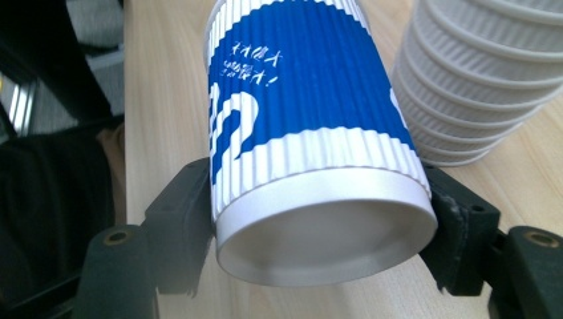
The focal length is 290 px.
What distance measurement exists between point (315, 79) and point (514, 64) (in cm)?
9.6

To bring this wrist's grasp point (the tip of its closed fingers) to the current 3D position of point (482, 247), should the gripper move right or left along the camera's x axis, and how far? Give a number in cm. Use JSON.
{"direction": "right", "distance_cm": 3.9}

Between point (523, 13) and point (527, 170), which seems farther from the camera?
point (527, 170)

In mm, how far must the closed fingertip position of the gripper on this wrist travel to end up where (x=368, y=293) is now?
87

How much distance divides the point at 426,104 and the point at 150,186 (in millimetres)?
174

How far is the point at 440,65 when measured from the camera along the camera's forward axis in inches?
5.06

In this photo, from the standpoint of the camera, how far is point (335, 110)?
60 millimetres

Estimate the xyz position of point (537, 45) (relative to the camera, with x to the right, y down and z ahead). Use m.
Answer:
(0.091, -0.040, 0.102)

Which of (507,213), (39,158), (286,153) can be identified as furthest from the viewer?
(39,158)

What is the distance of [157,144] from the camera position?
207mm

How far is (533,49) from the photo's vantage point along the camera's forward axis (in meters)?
0.10

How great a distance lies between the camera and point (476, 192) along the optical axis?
17.5 centimetres

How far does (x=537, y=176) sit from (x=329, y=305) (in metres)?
0.15

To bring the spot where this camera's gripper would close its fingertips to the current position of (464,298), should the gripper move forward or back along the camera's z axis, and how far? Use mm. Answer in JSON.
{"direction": "forward", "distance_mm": 37}

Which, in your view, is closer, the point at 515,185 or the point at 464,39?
the point at 464,39

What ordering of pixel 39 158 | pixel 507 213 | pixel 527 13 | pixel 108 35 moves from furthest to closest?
pixel 108 35, pixel 39 158, pixel 507 213, pixel 527 13

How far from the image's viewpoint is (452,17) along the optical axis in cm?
11.2

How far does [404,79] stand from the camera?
15.6 centimetres

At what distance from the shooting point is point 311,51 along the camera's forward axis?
6.8cm

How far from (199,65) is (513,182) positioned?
0.785 ft

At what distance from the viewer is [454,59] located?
0.398 ft

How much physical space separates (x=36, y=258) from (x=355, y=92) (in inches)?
10.31

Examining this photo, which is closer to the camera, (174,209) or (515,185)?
(174,209)

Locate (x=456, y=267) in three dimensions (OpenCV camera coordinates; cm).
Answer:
(4.2, 2.6, 6.9)

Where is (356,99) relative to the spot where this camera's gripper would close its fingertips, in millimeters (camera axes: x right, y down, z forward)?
(8, -20, -48)

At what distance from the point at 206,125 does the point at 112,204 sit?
0.13 metres

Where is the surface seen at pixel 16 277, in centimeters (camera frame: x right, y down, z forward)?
(-18.4, 8.2, 20.0)
